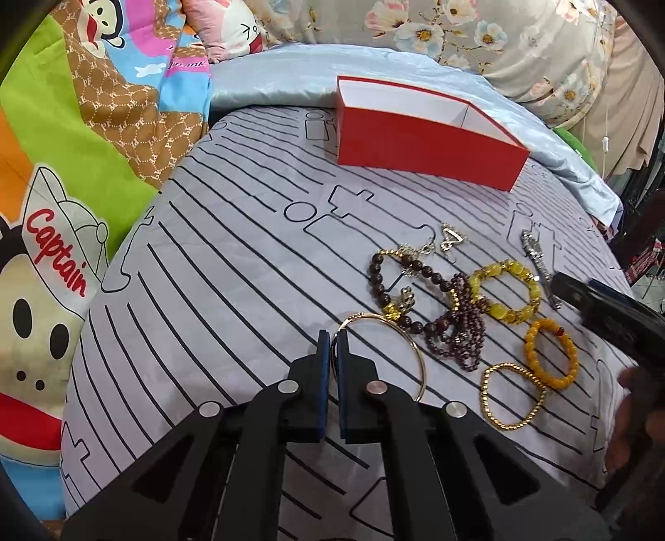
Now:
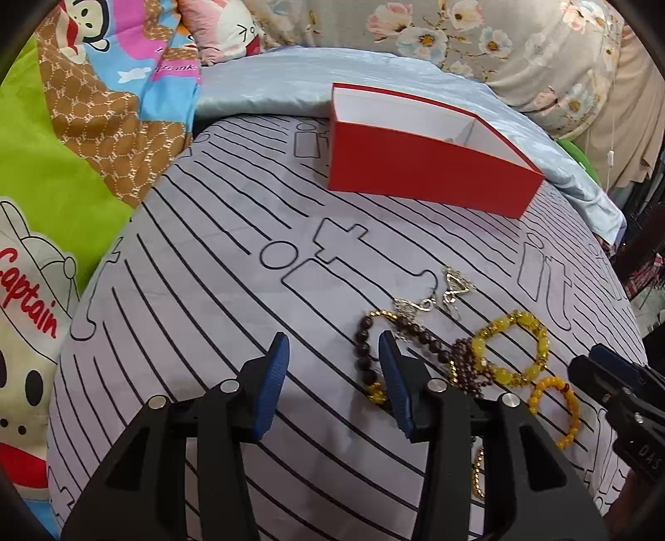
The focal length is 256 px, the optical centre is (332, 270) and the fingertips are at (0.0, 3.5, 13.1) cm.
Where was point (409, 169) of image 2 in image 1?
[407, 146]
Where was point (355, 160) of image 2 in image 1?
[361, 139]
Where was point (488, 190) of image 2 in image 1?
[478, 164]
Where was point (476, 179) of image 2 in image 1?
[466, 154]
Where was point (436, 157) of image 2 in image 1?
[434, 136]
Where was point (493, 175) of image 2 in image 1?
[485, 152]
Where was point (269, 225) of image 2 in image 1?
[289, 191]
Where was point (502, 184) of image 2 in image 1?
[492, 160]
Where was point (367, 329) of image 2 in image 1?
[379, 264]
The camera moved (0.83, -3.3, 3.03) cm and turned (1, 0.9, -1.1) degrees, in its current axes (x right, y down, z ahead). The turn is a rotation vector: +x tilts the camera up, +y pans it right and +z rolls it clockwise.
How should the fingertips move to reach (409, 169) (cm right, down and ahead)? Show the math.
In image 1: (407, 146)
Lens distortion: too large to triangulate
Depth ~ 20.1 cm
Right of the camera ~ 6.6 cm
Down from the camera ~ -8.6 cm
From the fingertips = (right, down, depth) - fingertips = (6.6, -8.6, 20.1) - (0.0, 3.5, 13.1) = (6.6, -12.1, 7.0) cm
Between the fingers? no
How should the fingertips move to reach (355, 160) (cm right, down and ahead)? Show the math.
In image 1: (361, 139)
Lens distortion: too large to triangulate
Depth ~ 19.6 cm
Right of the camera ~ 1.9 cm
Down from the camera ~ -9.0 cm
From the fingertips = (right, down, depth) - fingertips = (1.9, -9.0, 19.6) - (0.0, 3.5, 13.1) = (1.9, -12.5, 6.5) cm
Between the fingers? no
